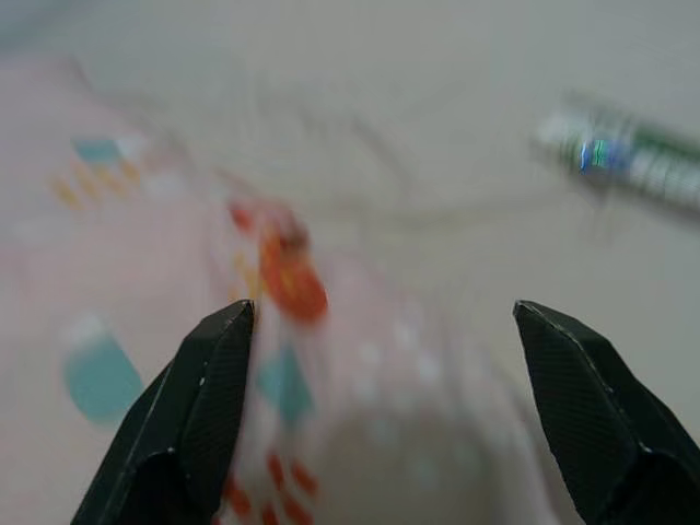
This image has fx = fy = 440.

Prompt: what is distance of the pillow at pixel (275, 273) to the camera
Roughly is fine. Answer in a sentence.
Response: It's roughly 127 mm from the lens.

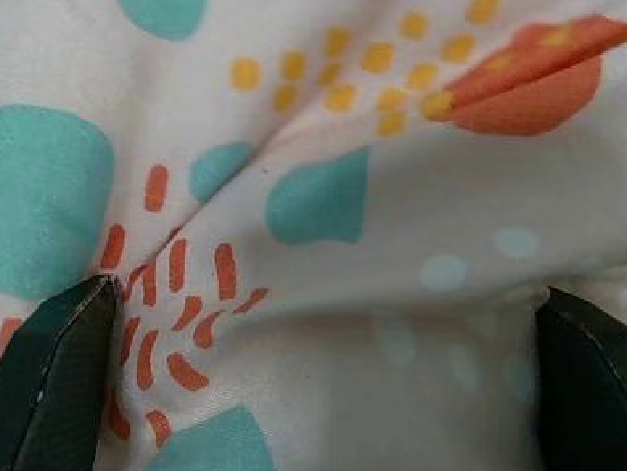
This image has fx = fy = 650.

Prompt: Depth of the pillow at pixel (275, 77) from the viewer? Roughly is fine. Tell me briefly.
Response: Close to 90 mm.

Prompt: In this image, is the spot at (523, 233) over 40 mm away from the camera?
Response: Yes

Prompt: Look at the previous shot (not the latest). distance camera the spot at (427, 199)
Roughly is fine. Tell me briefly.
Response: Depth: 280 mm.

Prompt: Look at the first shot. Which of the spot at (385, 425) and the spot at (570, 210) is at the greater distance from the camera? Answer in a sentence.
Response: The spot at (570, 210) is farther.

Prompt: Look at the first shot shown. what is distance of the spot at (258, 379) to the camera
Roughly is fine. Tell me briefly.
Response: Approximately 112 mm.

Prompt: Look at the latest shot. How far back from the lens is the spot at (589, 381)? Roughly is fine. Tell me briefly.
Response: Somewhere near 89 mm.

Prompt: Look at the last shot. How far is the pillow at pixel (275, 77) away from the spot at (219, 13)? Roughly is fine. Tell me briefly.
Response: Approximately 13 mm.

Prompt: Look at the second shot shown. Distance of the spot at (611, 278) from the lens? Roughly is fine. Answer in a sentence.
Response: I'd say 93 mm.

